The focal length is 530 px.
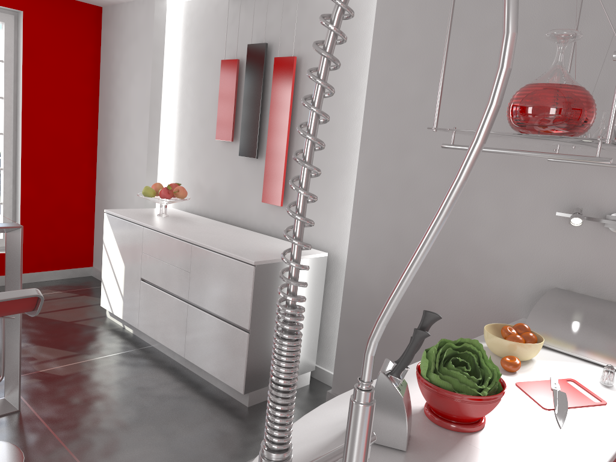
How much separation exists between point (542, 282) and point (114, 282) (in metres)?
3.07

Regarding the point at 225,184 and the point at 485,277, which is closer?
the point at 485,277

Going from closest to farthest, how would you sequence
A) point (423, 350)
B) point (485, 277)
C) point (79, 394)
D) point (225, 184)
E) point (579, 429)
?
point (579, 429) → point (485, 277) → point (423, 350) → point (79, 394) → point (225, 184)

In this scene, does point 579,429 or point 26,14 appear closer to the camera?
point 579,429

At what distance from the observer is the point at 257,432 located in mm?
2856

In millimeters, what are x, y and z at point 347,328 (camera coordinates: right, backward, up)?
(230, -3114, -571)

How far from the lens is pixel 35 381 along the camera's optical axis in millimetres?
3158

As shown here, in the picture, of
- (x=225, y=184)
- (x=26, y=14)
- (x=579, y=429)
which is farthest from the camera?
(x=26, y=14)

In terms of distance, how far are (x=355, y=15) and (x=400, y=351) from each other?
199cm

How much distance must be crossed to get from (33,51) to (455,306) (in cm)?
420

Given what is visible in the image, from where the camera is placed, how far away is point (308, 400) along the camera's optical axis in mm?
3275

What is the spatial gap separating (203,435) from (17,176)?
3.33m

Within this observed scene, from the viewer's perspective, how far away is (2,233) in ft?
15.9

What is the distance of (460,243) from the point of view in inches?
102

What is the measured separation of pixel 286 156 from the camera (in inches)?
143

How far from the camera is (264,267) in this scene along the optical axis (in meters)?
3.00

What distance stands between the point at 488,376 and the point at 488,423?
14 cm

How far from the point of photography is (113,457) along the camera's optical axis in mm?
2522

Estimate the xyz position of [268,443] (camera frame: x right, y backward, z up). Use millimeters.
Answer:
(-47, -636, -253)

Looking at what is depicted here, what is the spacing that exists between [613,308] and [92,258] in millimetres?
4740

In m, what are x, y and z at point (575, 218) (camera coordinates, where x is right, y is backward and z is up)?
(1.05, -2.09, 0.05)

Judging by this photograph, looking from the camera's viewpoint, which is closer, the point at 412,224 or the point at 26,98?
the point at 412,224

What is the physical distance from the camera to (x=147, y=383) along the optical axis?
3278 mm
